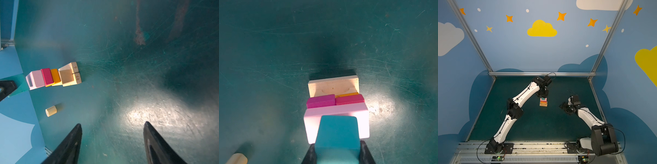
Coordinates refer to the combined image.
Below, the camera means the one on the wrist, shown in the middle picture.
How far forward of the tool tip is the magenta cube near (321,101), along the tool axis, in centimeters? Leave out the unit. 4.2
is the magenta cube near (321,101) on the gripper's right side no
